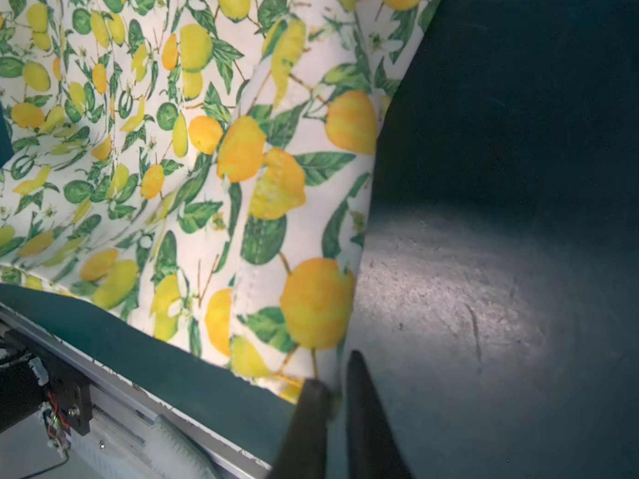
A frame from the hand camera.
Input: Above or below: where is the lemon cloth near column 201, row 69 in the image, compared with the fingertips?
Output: above
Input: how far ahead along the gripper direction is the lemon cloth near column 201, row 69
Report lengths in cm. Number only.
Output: 13
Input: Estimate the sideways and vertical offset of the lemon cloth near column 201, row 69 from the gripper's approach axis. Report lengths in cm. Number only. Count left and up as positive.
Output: (8, 7)
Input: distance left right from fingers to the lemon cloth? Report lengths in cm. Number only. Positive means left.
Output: 8
